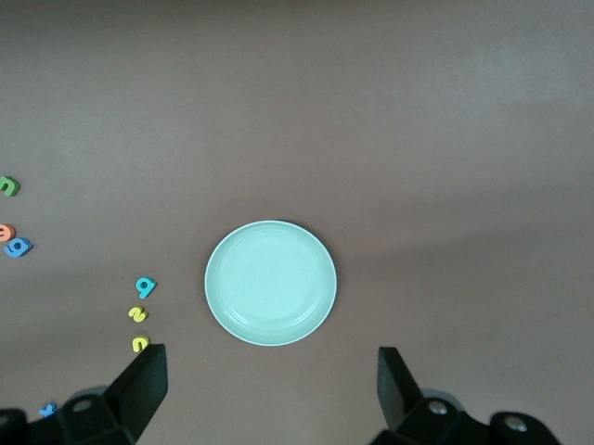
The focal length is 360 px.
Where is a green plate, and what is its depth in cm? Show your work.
Location: (270, 282)
Opposite edges: (204, 283), (337, 283)
Size in the image = 337 - 204 = 133 px
True size ≈ 20.0 cm
Depth = focal length * true size / size in the image = 360 * 20.0 / 133 = 54.1 cm
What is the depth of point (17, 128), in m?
0.52
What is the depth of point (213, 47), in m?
0.51
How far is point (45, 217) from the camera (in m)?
0.54
